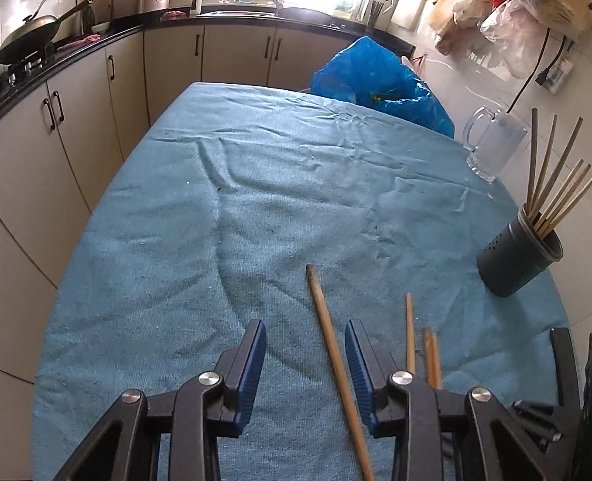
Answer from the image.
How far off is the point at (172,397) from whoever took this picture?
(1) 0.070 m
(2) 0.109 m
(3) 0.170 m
(1) 0.070 m
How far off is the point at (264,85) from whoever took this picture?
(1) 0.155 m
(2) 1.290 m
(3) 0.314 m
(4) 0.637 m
(2) 1.290 m
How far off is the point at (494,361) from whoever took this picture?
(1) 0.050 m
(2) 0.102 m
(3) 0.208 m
(3) 0.208 m
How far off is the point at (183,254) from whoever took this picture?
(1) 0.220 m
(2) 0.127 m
(1) 0.220 m
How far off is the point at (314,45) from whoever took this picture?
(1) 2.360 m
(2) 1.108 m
(2) 1.108 m
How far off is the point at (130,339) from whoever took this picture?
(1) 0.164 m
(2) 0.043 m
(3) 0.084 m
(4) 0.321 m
(1) 0.164 m
